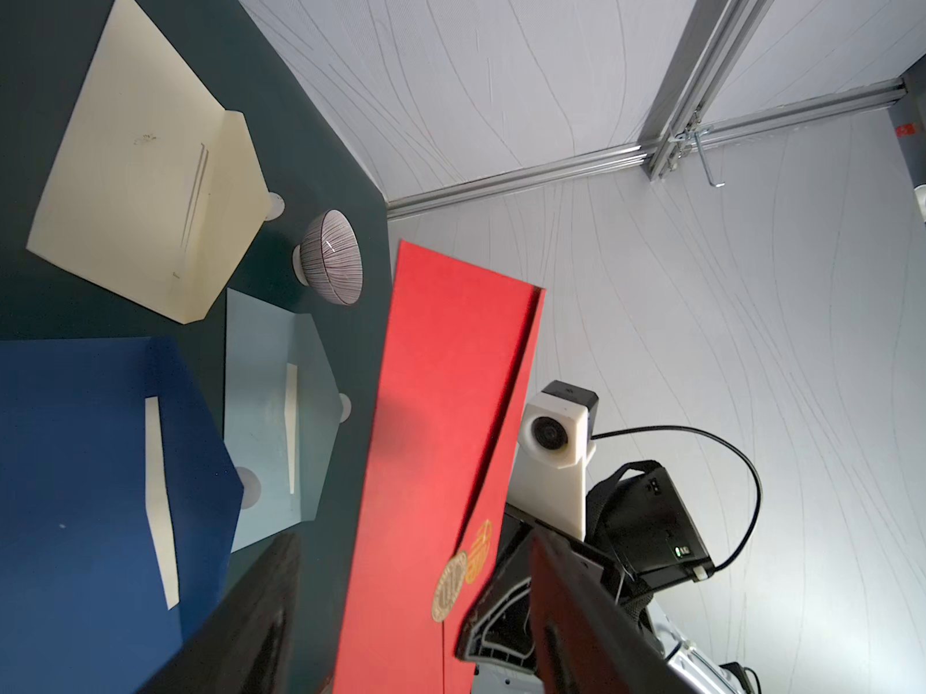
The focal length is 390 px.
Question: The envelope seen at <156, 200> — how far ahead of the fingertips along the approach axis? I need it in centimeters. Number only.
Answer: 25.1

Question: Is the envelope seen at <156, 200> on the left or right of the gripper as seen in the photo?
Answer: left

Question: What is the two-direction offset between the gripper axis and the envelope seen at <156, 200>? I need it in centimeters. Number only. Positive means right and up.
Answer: (-20.3, 3.8)

